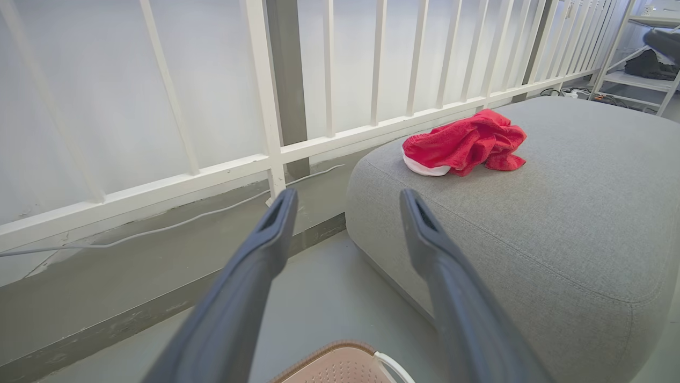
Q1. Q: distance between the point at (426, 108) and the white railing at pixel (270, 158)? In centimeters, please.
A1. ~84.5 cm

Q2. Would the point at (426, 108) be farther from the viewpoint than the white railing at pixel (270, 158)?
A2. yes

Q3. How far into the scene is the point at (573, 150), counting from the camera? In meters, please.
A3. ~0.517 m

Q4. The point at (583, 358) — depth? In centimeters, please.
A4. ~31.3 cm

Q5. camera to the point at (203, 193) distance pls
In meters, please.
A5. ~0.875 m

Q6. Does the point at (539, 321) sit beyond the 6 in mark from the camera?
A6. yes

